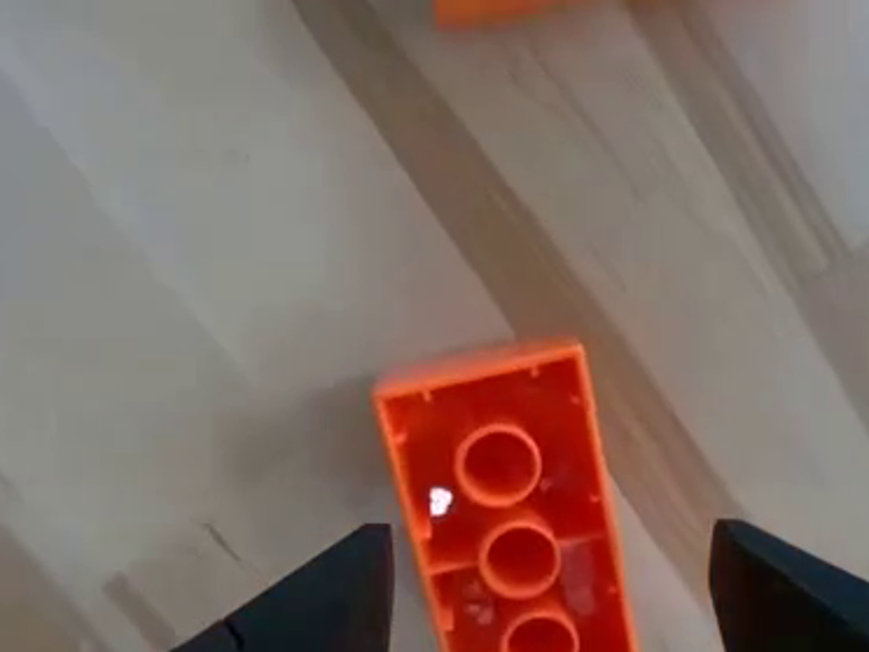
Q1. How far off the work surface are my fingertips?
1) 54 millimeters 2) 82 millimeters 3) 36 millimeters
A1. 3)

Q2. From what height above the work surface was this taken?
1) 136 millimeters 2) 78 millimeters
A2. 1)

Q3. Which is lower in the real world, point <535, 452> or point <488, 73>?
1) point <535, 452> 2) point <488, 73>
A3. 2)

